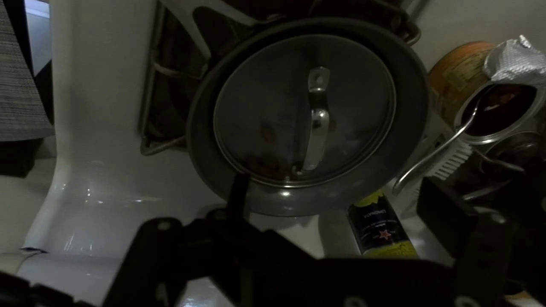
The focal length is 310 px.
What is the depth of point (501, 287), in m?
0.07
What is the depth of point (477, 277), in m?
0.08
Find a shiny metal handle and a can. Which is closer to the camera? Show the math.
Shiny metal handle: pixel (319, 73), depth: about 24.1 cm
Can: pixel (461, 85), depth: about 28.4 cm
Compare the depths: 24.1 < 28.4
Answer: shiny metal handle
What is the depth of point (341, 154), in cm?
31.5
